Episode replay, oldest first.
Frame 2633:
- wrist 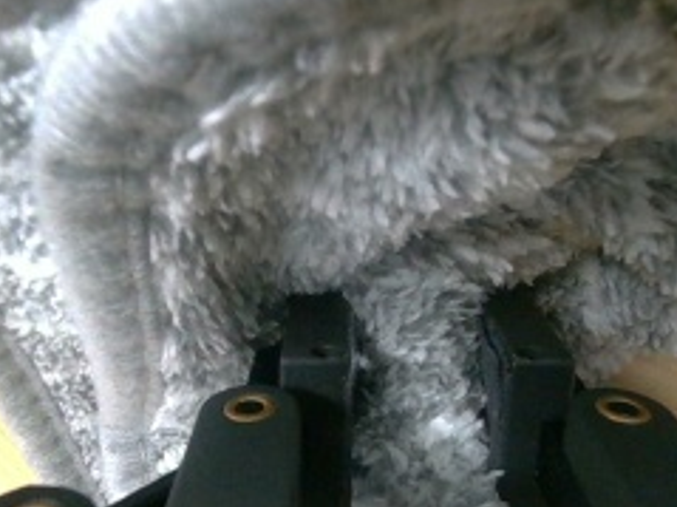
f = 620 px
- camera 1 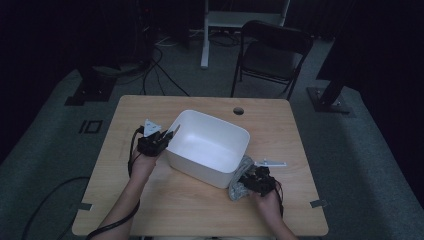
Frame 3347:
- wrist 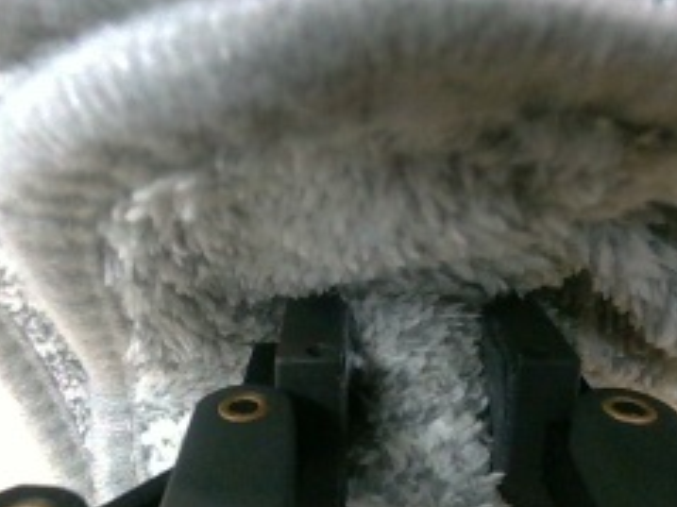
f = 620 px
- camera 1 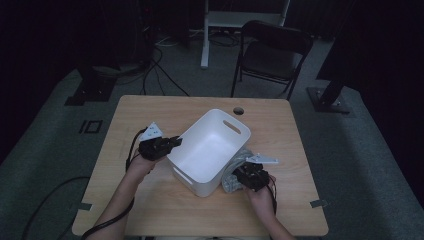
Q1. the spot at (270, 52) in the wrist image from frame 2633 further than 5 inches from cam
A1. no

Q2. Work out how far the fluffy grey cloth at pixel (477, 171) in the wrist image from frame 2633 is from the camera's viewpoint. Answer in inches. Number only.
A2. 3.2

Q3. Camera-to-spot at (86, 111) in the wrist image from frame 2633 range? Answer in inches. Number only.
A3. 3.1

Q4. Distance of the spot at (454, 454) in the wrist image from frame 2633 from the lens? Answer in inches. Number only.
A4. 3.2

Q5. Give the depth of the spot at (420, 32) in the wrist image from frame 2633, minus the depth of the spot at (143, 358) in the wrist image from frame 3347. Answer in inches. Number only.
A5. -0.9

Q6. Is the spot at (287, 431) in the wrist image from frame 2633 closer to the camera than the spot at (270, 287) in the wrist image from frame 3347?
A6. yes

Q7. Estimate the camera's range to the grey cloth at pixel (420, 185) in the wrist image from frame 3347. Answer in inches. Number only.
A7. 3.2

